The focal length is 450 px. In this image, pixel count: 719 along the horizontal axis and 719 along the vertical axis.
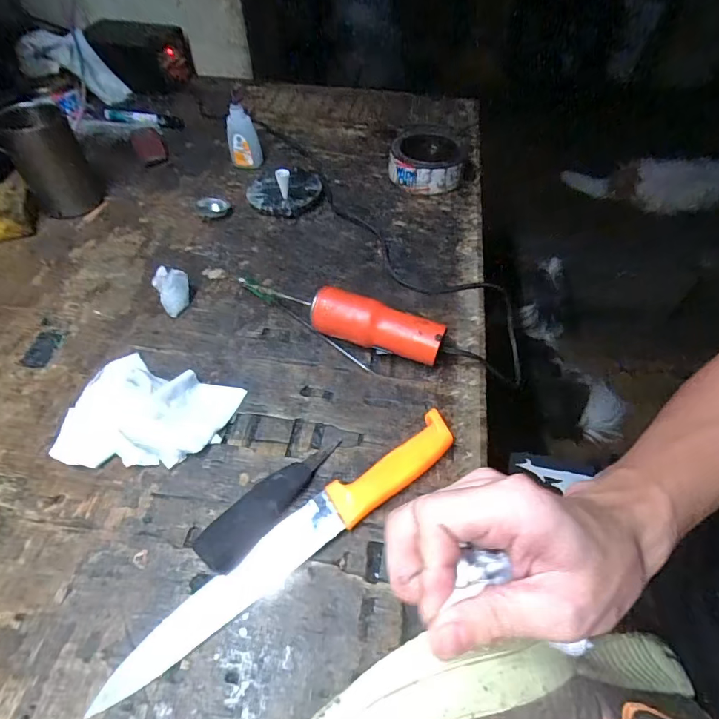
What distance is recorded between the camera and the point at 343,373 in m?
0.423

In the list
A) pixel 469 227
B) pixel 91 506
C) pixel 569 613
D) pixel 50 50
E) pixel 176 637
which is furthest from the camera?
pixel 50 50

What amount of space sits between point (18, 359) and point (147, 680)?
1.050 feet

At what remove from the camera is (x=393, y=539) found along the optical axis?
0.669 feet

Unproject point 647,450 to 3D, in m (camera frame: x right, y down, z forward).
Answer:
(0.175, 0.055, 0.271)

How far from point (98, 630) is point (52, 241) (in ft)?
1.509

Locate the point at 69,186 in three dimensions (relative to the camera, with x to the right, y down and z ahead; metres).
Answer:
(-0.371, -0.221, 0.571)

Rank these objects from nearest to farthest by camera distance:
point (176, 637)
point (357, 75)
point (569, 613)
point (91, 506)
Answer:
point (569, 613)
point (176, 637)
point (91, 506)
point (357, 75)

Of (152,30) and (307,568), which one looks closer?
(307,568)

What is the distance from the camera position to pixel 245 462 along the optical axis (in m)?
0.368

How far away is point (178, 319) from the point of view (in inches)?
18.37

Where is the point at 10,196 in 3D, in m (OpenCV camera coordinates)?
(-0.422, -0.198, 0.540)

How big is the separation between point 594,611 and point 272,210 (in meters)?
0.526

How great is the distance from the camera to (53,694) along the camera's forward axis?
268 mm

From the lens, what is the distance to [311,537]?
12.81 inches

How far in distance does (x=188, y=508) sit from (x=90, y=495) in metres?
0.079

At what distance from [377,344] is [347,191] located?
0.293 meters

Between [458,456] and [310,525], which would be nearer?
[310,525]

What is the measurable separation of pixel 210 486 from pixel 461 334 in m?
0.275

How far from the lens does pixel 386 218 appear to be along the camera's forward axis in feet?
1.900

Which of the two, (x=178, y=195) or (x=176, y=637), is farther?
(x=178, y=195)

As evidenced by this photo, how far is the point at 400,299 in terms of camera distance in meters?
0.482

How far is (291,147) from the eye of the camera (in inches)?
27.37
